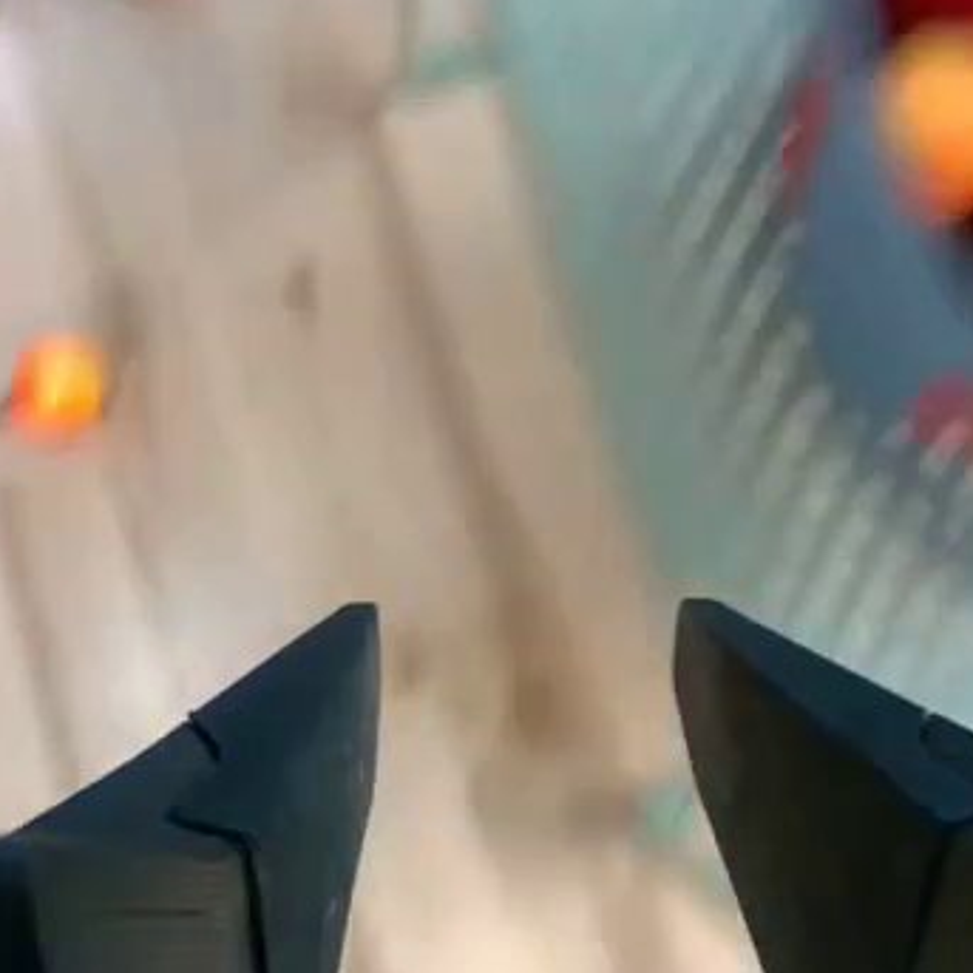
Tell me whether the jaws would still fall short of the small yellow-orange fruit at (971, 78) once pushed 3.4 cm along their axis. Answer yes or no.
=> yes
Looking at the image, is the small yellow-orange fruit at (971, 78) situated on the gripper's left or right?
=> right
